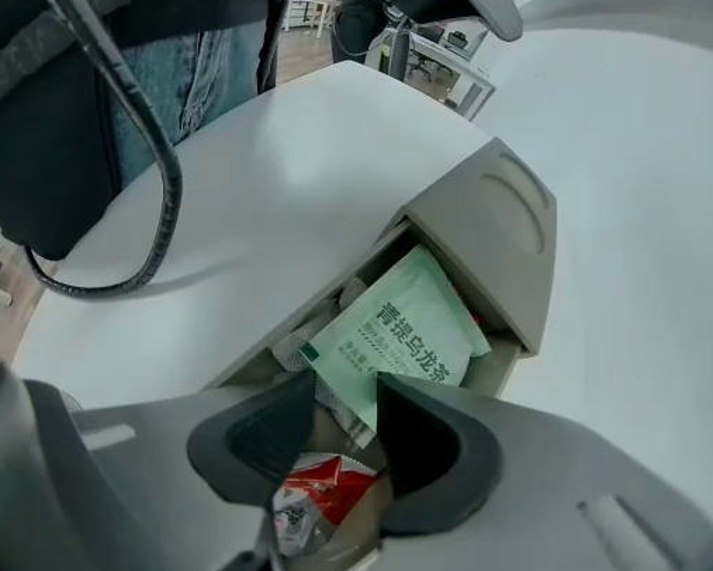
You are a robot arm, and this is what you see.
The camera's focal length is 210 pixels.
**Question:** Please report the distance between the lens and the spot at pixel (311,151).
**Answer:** About 196 mm.

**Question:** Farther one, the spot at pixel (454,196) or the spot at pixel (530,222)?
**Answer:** The spot at pixel (530,222).

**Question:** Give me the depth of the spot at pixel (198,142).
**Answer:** About 160 mm.

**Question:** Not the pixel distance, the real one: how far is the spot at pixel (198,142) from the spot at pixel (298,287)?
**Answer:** About 191 mm.

